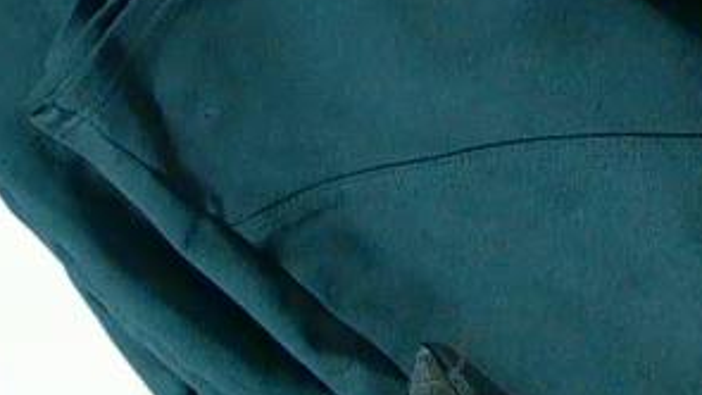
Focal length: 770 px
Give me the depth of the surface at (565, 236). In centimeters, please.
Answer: 21.9 cm
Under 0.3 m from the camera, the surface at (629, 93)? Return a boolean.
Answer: True
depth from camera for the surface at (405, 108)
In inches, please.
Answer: 8.7 in
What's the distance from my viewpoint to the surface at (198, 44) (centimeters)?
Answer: 22.4 cm
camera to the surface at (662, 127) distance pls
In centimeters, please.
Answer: 20.9 cm
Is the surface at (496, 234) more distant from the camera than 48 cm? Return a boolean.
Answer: False
